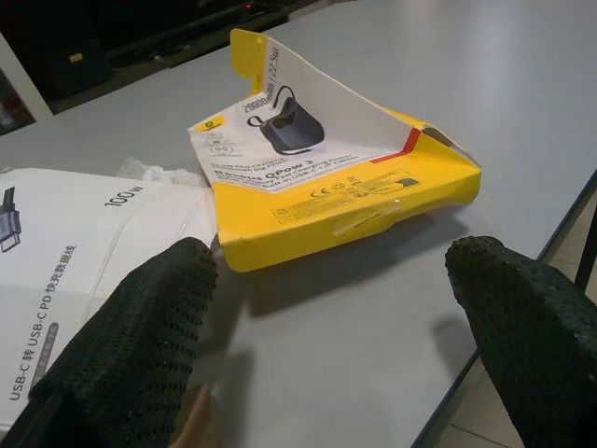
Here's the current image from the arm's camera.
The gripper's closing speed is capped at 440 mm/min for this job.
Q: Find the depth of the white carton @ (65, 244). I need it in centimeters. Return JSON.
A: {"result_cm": 12.4}
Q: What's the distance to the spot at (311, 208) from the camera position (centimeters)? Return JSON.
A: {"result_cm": 14.0}
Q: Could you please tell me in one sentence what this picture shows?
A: Two dark, textured gripper fingers reach over a pale table holding opened product packaging, one piece yellow and white and another mostly white.
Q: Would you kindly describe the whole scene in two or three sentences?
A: A torn-open yellow and white package with a picture of a dark device lies on a light grey table, and white packaging with printed text lies to its left. Two dark, mesh-textured gripper fingers come in from the lower left and right. A tiled floor is visible past the table edge on the right, and there are dark objects in the background at the upper left.
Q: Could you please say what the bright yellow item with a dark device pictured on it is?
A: It is an opened cardboard package for a power bank.
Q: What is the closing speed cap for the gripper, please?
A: 440 mm/min
